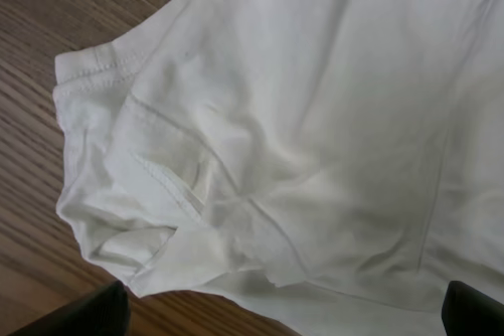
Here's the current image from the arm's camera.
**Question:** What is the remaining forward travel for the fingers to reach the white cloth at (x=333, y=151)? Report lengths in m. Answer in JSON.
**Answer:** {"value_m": 0.095}

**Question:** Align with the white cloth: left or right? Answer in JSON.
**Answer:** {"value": "right"}

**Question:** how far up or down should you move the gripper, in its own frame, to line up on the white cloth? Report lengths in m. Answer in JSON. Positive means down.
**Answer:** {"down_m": -0.009}

